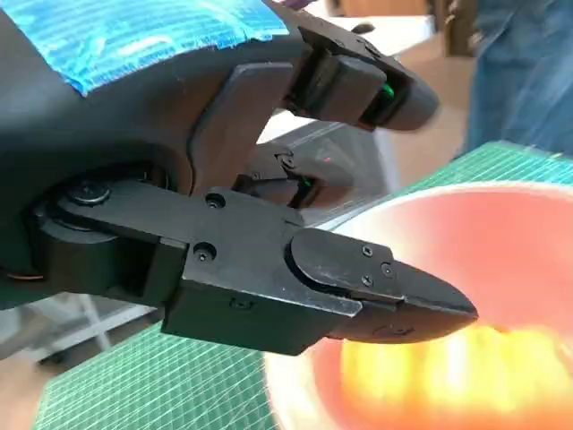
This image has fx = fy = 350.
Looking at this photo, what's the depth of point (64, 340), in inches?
58 inches
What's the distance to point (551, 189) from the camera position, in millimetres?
200 millimetres
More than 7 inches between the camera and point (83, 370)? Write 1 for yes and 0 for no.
1
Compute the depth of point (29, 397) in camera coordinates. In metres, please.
1.33 metres
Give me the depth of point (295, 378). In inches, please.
7 inches
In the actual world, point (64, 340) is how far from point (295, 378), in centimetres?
167 centimetres
